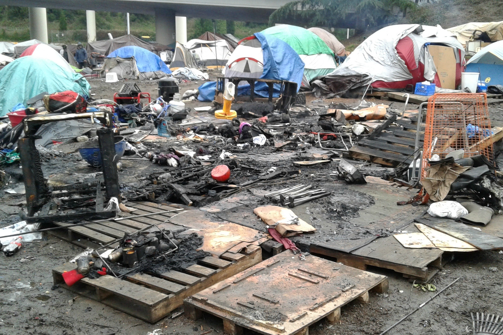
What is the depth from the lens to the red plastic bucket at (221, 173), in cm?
696.9
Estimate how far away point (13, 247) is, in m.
4.797
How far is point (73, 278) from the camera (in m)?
4.020
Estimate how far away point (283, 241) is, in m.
4.762
